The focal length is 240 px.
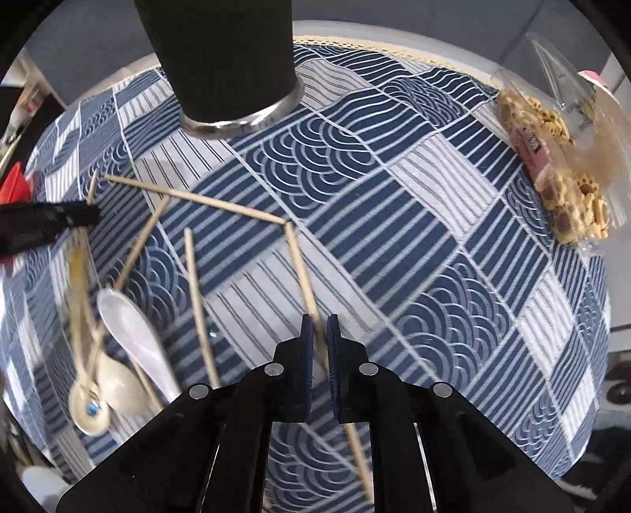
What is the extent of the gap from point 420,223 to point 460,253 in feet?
0.113

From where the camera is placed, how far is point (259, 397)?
0.207ft

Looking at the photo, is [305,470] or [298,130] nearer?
[305,470]

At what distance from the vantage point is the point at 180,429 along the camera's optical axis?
0.158 feet

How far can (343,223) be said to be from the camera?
0.470ft

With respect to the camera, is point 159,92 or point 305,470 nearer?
point 305,470

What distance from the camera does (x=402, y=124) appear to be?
6.57 inches

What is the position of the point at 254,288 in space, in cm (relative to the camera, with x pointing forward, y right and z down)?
(13.4, -3.4, 1.5)

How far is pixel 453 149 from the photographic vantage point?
0.532 ft

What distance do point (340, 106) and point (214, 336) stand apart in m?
0.194

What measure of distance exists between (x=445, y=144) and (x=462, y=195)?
0.049m

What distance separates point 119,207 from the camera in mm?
149

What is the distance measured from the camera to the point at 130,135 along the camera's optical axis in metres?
0.171

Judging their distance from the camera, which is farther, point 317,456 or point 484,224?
point 484,224

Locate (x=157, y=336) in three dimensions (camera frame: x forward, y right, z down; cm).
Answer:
(12.5, -9.9, 4.7)

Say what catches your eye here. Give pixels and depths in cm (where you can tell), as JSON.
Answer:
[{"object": "cream spoon", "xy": [92, 402]}, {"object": "blue-and-white patterned tablecloth", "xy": [414, 236], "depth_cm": 14.2}, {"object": "white spoon", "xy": [131, 327], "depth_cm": 10.8}]

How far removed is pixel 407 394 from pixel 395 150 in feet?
0.523

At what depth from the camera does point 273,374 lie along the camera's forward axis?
2.92 inches
